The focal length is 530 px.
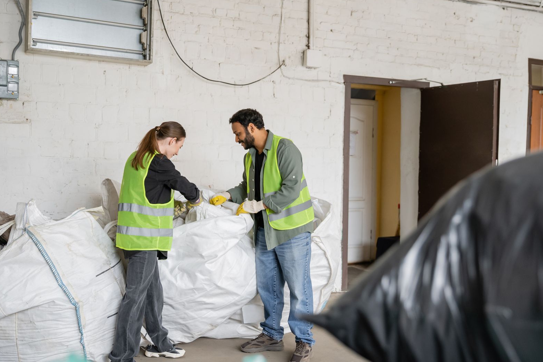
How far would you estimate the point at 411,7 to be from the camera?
5.26 metres

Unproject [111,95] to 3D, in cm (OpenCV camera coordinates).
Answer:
(-125, -67, 415)

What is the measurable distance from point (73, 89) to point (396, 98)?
3.70 metres

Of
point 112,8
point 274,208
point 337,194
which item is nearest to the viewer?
point 274,208

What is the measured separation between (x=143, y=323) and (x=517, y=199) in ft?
10.1

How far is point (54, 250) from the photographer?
2.87m

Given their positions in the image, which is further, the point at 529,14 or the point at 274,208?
the point at 529,14

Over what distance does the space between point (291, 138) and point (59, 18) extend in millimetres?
2144

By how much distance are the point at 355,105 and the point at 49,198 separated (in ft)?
12.0

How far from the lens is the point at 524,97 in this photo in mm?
5798

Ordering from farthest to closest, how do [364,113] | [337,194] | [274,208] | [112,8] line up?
[364,113], [337,194], [112,8], [274,208]

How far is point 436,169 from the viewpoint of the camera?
17.8 feet

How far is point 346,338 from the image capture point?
2.69 feet

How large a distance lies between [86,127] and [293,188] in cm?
179

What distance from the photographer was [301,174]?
341 cm

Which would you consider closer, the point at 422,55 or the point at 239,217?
the point at 239,217

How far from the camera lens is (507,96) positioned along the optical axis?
5723 millimetres

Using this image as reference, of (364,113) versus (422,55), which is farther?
(364,113)

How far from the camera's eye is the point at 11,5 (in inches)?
151

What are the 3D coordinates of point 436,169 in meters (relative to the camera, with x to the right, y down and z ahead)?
(1.69, -0.12, 5.44)

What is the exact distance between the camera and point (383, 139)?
6.50 m

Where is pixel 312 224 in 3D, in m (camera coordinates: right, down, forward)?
(0.28, 0.29, 3.58)

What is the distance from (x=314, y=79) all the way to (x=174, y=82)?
1.30m
